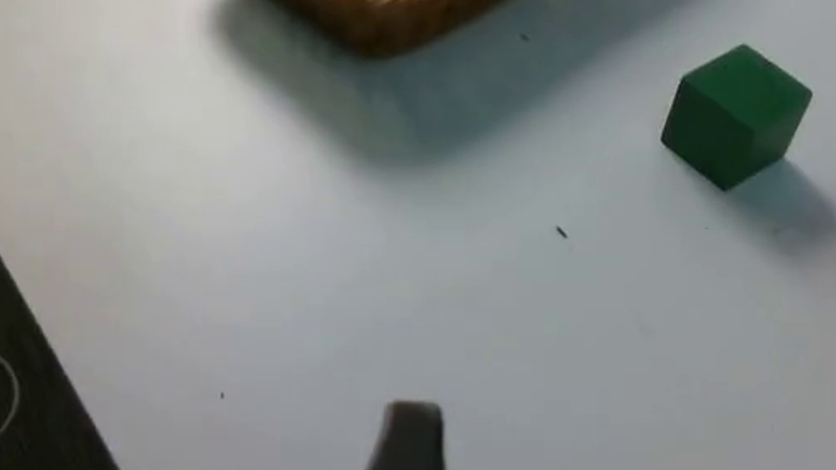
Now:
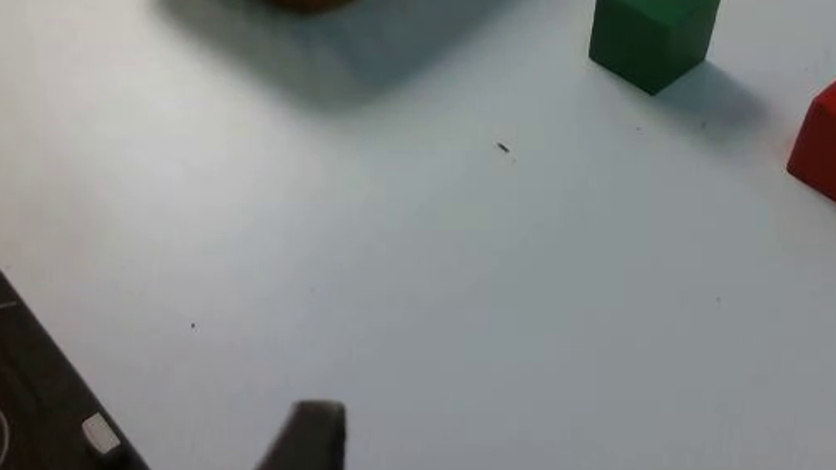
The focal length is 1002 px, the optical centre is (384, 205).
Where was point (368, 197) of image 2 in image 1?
[418, 273]
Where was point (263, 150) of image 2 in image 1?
[313, 208]
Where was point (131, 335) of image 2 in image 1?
[162, 402]
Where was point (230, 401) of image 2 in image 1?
out of view
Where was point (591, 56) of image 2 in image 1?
[663, 141]
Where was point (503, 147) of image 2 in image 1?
[562, 232]
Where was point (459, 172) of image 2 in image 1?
[514, 256]
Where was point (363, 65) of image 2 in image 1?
[425, 122]
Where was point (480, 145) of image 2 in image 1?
[539, 224]
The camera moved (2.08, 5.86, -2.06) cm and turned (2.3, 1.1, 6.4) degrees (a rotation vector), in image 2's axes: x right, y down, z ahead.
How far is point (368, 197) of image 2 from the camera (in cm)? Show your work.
Match in image 1: (418, 273)
Lens distortion: small
Corrected for the turn = (418, 273) rotated by (-2.3, -1.1, -6.4) degrees = (409, 310)
Shift in y = 310 - 197 = 113 px
Pixels from centre = 310 - 205 = 105 px
Depth = (focal length * move down - pixels from centre * move ahead) / shift = (1002 * 5.86 - 105 * (-2.06)) / 113 = (5871.72 - (-216.3)) / 113 = 6088.02 / 113 = 53.9 cm
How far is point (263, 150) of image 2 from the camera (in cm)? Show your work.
Match in image 1: (313, 208)
Lens distortion: small
Corrected for the turn = (313, 208) rotated by (-2.3, -1.1, -6.4) degrees = (297, 257)
Shift in y = 257 - 150 = 107 px
Pixels from centre = 257 - 205 = 52 px
Depth = (focal length * move down - pixels from centre * move ahead) / shift = (1002 * 5.86 - 52 * (-2.06)) / 107 = (5871.72 - (-107.12)) / 107 = 5978.84 / 107 = 55.9 cm
